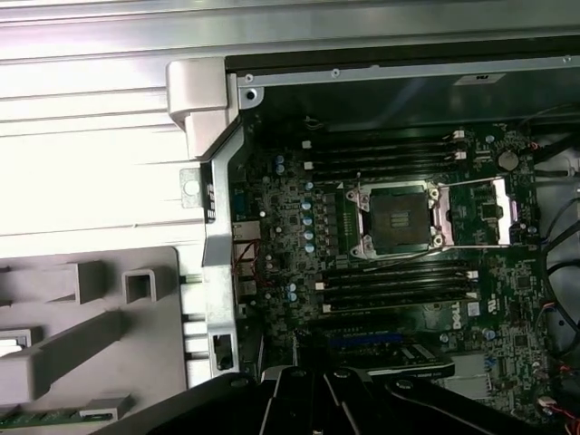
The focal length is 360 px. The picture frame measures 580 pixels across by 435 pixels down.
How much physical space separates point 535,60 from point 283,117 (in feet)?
0.570

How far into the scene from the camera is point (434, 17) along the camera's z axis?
370 millimetres

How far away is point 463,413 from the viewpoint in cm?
9.2

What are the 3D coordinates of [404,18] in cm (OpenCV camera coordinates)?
(12.1, -21.4, 37.0)

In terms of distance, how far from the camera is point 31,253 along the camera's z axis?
0.366m

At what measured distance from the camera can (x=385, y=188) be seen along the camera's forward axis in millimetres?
352

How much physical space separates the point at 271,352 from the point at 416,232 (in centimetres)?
18.4

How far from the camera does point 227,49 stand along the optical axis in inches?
14.57

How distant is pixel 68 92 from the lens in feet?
1.212

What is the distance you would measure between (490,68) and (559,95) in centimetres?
12.9

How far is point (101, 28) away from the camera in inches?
14.59

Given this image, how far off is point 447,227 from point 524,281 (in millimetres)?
100

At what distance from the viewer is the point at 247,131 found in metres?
0.236

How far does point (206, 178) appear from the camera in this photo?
0.218m

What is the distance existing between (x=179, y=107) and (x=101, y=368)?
29.2 cm

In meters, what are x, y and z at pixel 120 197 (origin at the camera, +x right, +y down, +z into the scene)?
(-0.172, -0.028, 0.368)

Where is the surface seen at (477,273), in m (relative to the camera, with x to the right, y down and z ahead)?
(0.178, 0.046, 0.336)

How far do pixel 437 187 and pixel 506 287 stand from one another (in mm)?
123
